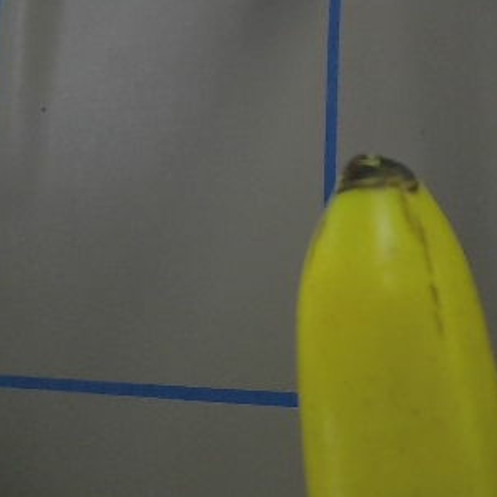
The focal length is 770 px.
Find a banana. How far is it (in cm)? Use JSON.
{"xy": [408, 449], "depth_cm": 13.1}
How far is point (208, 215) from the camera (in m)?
0.609
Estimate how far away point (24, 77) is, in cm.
74.5
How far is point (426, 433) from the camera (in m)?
0.132
